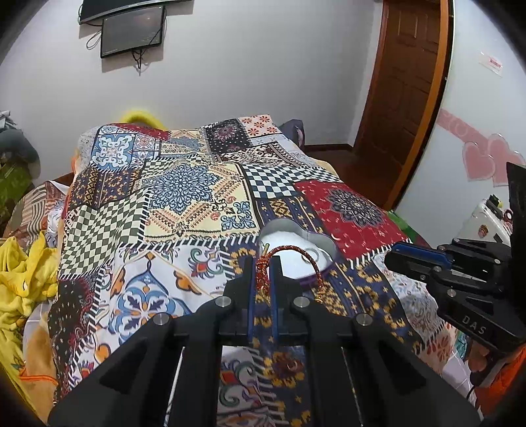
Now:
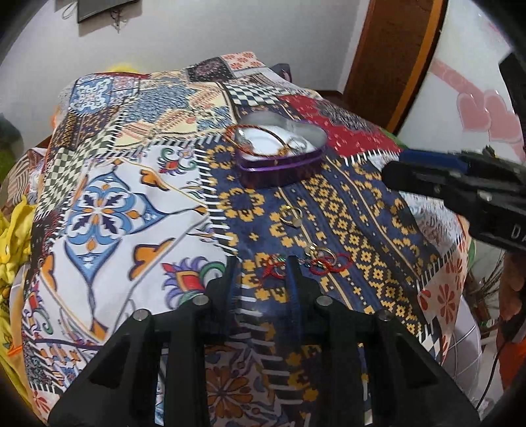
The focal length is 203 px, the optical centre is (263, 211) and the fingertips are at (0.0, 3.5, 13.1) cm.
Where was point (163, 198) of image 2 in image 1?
[197, 302]
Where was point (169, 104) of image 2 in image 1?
[193, 193]
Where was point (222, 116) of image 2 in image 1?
[243, 213]
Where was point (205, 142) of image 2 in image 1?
[229, 244]
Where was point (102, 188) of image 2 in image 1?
[143, 290]
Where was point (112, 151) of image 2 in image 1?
[143, 242]
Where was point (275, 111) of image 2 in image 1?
[291, 209]
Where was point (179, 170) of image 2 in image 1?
[208, 274]
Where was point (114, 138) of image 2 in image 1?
[143, 226]
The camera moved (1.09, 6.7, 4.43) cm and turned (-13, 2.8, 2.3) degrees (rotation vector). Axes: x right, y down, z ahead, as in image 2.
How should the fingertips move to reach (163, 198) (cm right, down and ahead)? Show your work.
Same point in image 1: (197, 302)
Lens distortion: too large to triangulate
Estimated depth ~ 16.3 cm
Right of the camera ~ -8.8 cm
Down from the camera ~ -1.1 cm
Offset = (right, down, depth) - fingertips = (-8.8, -1.1, 16.3) - (0.0, 3.5, 13.1) = (-8.8, -4.6, 3.2) cm
Between the fingers? no
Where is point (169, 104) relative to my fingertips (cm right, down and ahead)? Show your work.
Same point in image 1: (193, 193)
Lens distortion: too large to triangulate
Estimated depth ~ 24.8 cm
Right of the camera ~ -14.0 cm
Down from the camera ~ -16.0 cm
Offset = (right, down, depth) - fingertips = (-14.0, -16.0, 24.8) - (0.0, 3.5, 13.1) = (-14.0, -19.5, 11.7) cm
Between the fingers? no
